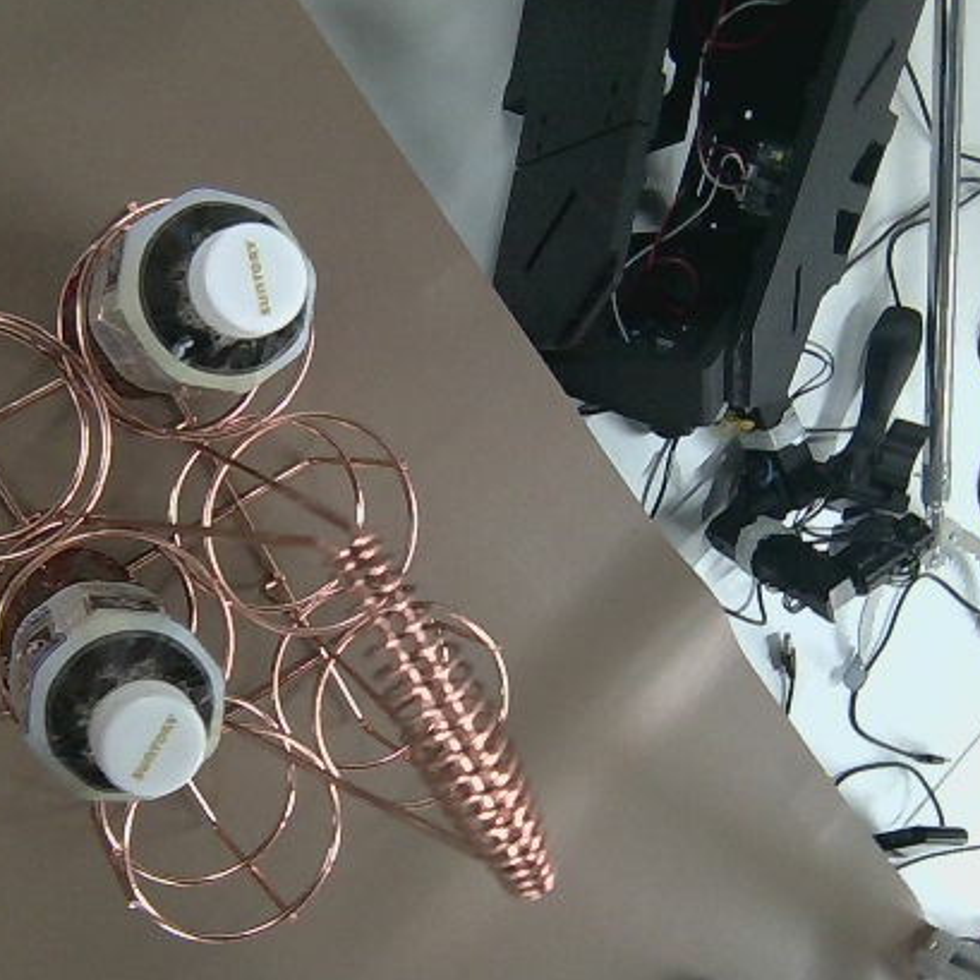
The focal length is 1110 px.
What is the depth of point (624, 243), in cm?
54.3
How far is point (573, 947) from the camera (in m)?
0.634
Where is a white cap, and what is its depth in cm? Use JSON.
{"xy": [245, 279], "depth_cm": 35.7}
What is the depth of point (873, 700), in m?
0.835
